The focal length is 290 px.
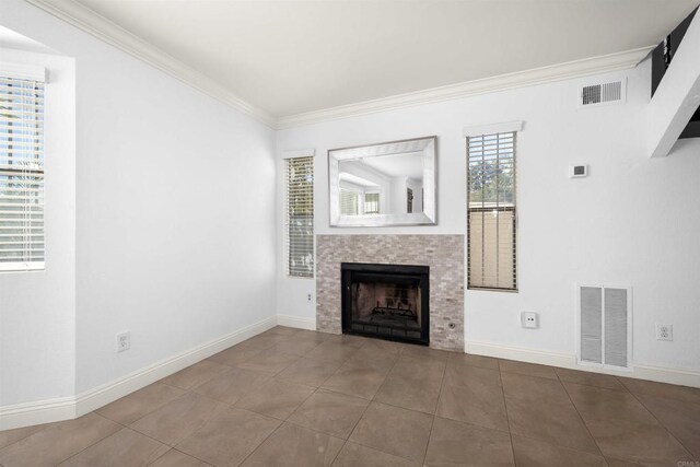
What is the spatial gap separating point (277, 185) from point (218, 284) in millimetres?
1567

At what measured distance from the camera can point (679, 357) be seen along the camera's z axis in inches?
94.2

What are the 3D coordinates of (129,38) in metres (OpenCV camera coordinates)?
(-1.71, -1.51, 2.27)

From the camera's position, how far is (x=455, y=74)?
2.85 m

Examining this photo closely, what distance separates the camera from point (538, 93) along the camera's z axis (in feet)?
9.16

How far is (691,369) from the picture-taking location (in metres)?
2.36

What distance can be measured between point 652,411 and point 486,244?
5.39 ft

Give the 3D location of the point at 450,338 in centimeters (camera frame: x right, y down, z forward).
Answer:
(107, 112, 311)

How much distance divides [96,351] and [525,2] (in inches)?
152

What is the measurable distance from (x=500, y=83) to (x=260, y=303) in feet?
11.9

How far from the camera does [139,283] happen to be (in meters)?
2.38

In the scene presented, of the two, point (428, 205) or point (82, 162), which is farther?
point (428, 205)

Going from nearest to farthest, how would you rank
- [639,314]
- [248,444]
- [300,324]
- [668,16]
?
[248,444] < [668,16] < [639,314] < [300,324]

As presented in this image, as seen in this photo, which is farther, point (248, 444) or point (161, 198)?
point (161, 198)

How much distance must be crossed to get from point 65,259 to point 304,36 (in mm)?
2359

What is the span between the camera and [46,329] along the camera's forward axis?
1.93m

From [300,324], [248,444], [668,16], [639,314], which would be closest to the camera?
[248,444]

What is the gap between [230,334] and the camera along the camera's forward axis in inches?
128

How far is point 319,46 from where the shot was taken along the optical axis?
2.41 metres

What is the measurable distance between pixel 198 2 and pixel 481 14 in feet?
6.38

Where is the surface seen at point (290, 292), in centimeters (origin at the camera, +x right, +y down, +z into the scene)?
(-80, 79, 393)

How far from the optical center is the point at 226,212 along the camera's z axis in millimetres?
3230

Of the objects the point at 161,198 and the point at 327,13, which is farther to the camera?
the point at 161,198
